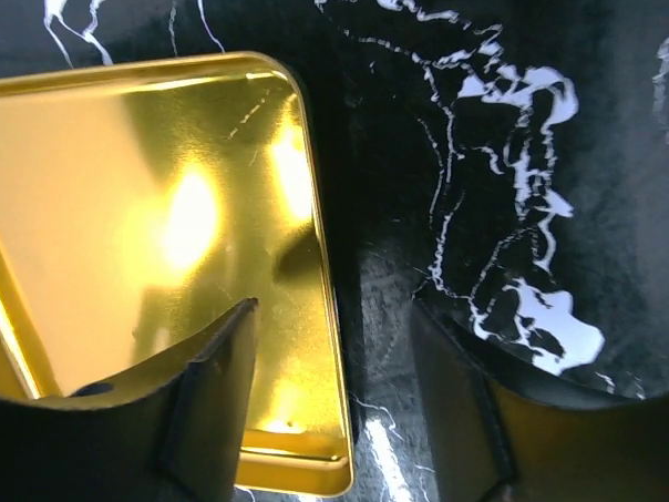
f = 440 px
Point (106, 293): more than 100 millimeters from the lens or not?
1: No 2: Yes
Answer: 2
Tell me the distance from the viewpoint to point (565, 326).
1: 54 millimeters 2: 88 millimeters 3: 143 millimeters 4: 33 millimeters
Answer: 3
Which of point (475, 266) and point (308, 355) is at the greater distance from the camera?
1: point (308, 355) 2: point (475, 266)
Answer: 1
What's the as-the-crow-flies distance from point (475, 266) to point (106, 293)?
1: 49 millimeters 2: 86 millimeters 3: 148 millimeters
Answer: 3
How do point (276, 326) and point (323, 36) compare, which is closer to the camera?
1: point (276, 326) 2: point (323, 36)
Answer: 2
